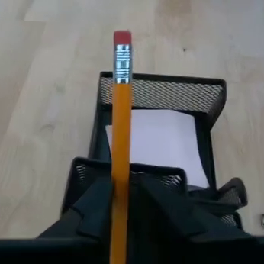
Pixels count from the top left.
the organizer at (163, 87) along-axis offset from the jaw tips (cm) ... 10.9
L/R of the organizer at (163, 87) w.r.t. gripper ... right
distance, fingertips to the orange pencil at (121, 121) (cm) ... 2.9
